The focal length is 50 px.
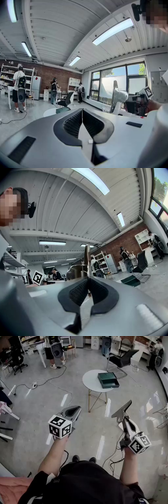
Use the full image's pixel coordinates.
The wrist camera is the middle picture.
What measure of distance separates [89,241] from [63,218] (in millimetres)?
2072

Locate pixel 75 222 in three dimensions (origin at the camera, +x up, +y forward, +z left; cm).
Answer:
(115.4, 177.2, 33.3)

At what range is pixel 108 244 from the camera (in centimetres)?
384.2

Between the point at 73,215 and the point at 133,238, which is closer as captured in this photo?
the point at 73,215

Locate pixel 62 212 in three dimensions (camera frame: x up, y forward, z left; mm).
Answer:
(1221, 1250, 694)

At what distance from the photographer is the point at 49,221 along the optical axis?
1375 millimetres

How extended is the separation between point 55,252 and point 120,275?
14.702 ft

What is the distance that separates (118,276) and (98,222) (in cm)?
308.4

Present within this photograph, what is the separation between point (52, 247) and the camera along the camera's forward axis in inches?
111.81

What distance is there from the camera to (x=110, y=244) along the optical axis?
12.194 feet

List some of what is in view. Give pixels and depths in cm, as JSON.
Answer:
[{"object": "green container", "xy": [130, 280], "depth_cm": 48.0}]

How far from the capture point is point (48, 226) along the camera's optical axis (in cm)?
154.5

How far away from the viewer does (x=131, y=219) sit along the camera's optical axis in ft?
6.414

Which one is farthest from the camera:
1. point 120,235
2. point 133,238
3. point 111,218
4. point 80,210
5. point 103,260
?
point 103,260

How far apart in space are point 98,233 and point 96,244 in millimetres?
1559

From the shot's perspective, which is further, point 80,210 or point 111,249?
point 111,249

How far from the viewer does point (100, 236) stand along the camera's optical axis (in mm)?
3316

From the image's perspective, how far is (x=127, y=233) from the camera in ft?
8.712
